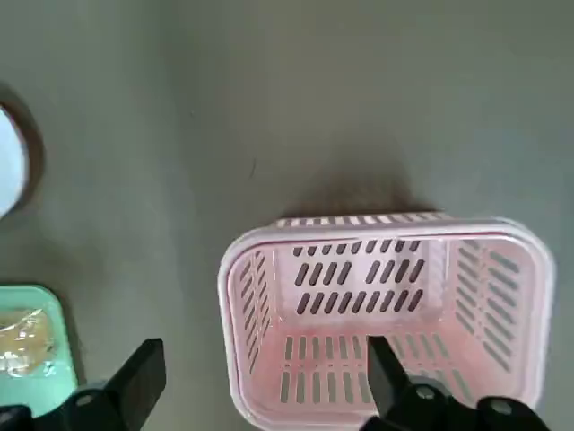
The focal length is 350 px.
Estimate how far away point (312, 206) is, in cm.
42.5
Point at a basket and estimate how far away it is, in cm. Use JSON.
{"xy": [457, 291], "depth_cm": 41.0}
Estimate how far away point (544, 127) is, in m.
0.382
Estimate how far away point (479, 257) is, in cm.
35.9
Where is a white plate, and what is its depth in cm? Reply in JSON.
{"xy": [13, 145], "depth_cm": 42.5}
